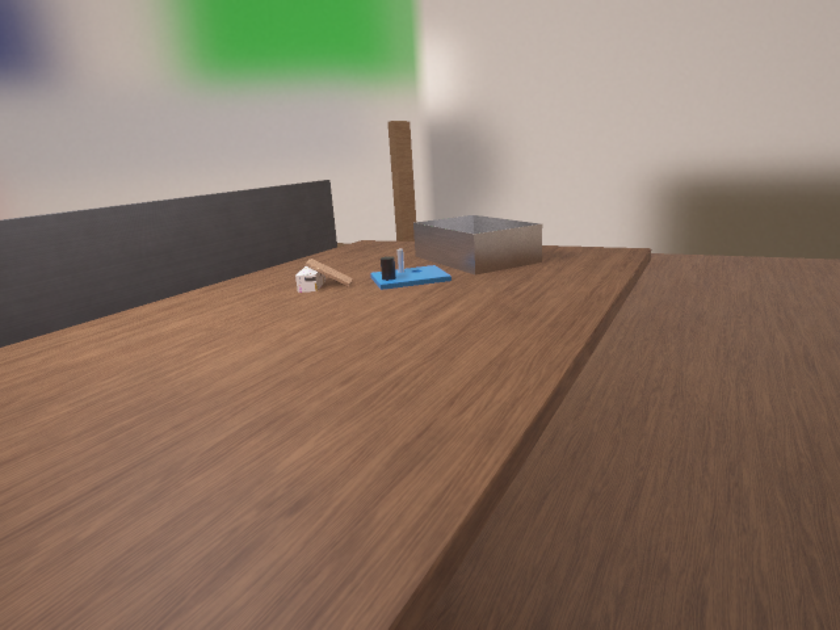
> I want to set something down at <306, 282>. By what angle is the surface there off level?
Approximately 89 deg
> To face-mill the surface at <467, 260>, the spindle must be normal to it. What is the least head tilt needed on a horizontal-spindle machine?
Approximately 0 deg
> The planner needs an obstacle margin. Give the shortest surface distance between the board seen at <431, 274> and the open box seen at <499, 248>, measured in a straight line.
Approximately 3.8 cm
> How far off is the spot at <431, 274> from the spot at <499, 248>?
Approximately 15.5 cm
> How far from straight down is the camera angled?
Approximately 73 deg
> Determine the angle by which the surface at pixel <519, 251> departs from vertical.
Approximately 0 deg
